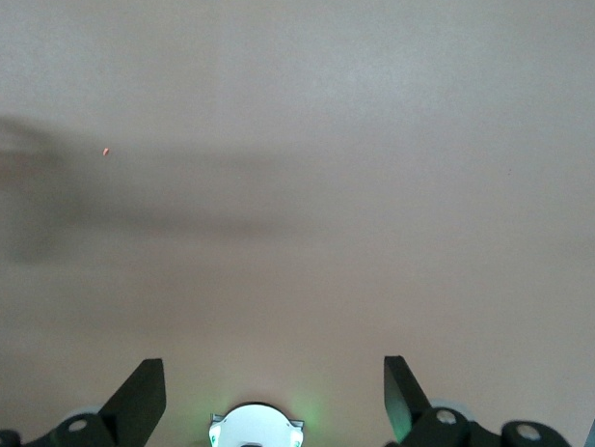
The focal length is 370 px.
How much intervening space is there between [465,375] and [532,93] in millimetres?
513

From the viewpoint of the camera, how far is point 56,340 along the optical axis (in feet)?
2.305

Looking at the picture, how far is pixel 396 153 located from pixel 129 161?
427 mm

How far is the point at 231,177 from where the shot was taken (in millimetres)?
605

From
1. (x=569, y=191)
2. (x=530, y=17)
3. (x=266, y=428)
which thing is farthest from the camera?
(x=266, y=428)

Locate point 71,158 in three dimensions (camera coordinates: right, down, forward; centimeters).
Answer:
(-36.4, -10.4, 60.0)

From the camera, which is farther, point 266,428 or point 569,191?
point 266,428

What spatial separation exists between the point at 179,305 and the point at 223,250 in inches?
5.42

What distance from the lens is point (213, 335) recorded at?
0.694m

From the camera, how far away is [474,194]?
60.6 centimetres

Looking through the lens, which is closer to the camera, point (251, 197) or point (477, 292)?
point (251, 197)

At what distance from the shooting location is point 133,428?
4.76 inches

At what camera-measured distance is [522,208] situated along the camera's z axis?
0.611 meters

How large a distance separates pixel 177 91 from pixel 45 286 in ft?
1.402

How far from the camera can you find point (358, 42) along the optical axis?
543 millimetres

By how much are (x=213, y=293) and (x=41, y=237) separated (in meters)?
0.309

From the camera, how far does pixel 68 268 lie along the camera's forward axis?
0.657m

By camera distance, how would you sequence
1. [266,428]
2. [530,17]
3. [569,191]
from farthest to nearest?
[266,428], [569,191], [530,17]

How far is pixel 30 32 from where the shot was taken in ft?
1.791

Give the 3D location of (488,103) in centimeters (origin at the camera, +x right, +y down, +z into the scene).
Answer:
(29.1, -18.2, 56.4)

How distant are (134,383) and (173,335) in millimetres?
615

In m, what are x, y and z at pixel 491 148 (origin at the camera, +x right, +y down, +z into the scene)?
(0.305, -0.119, 0.583)

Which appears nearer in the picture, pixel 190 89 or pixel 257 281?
pixel 190 89
